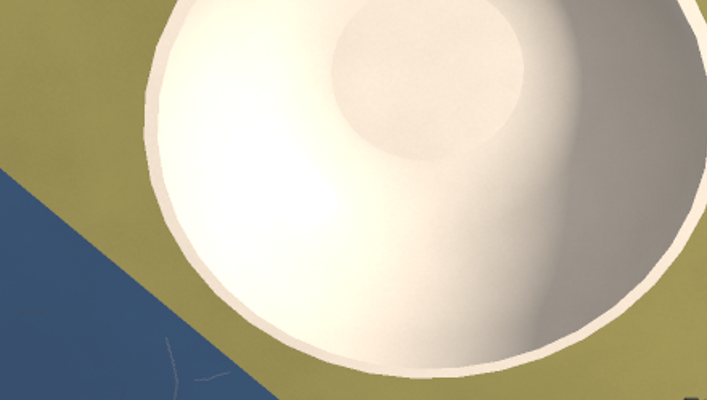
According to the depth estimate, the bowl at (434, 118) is 10.8 inches from the camera.
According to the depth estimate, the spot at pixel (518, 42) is 10.4 inches from the camera.
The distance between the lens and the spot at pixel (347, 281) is 10.9 inches.
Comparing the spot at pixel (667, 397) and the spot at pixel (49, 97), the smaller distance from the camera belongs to the spot at pixel (49, 97).
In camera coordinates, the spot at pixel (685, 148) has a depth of 9.5 inches.
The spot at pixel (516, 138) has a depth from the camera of 10.9 inches.
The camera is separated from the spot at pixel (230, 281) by 10.0 inches.
